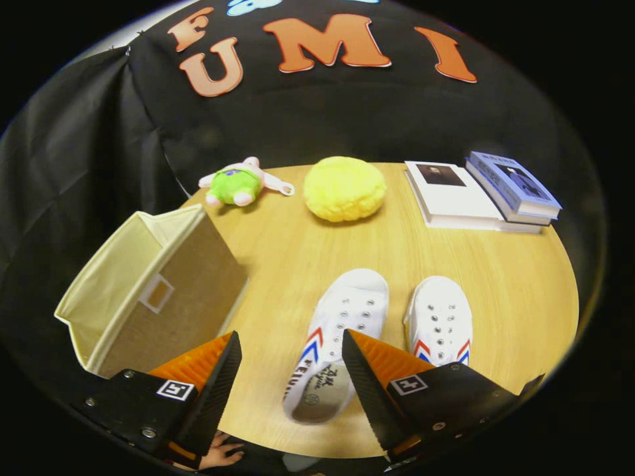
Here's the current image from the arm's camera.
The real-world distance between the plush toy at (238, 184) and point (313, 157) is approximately 367 mm.
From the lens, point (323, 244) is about 397 mm away.
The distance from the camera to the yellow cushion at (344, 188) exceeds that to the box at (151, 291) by 204 mm.
